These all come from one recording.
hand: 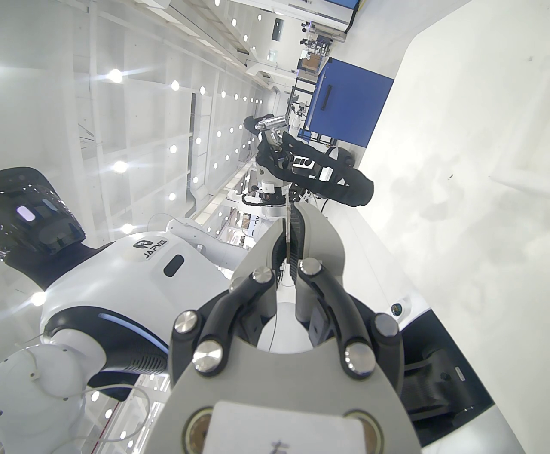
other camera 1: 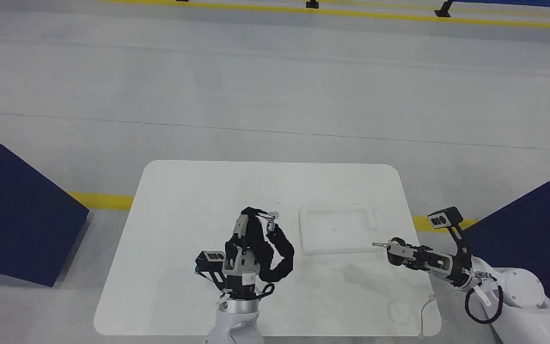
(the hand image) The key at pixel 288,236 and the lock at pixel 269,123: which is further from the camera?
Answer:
the lock
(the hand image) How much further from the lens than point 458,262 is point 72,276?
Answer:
around 2.1 in
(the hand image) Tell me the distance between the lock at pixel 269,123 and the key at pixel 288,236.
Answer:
around 11.3 in
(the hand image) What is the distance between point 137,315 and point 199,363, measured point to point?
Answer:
around 15.7 in
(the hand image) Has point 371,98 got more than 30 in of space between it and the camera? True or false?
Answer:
true
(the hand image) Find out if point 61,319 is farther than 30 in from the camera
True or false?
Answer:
false
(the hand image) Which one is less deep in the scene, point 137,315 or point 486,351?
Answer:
point 486,351
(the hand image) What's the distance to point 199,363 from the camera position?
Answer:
around 2.2 in
